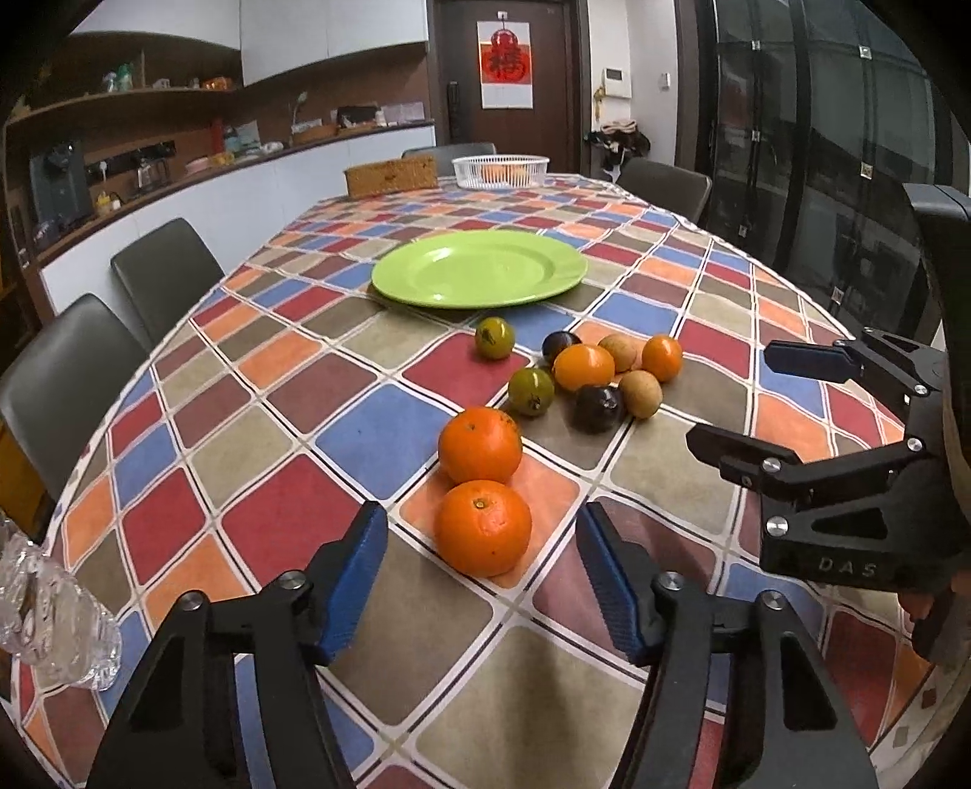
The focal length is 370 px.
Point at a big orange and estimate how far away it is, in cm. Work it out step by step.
Position in the image: (483, 521)
Edges: (473, 575), (492, 481)
Apparent size = √((492 - 473)² + (575 - 481)²) = 96 px
Real size ≈ 3.8 cm
Distance from the camera = focal length · real size / apparent size = 370 · 3.8 / 96 = 14.6 cm
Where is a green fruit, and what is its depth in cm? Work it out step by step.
Position in the image: (531, 387)
Edges: (531, 368), (531, 416)
Apparent size = 416 - 368 = 48 px
Real size ≈ 2.8 cm
Distance from the camera = focal length · real size / apparent size = 370 · 2.8 / 48 = 21.6 cm
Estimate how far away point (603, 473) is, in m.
0.186
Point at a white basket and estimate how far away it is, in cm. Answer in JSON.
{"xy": [504, 171], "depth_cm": 76.4}
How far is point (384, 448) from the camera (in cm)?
20.8
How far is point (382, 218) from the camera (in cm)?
65.1
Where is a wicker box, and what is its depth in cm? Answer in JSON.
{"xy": [409, 173], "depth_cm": 86.1}
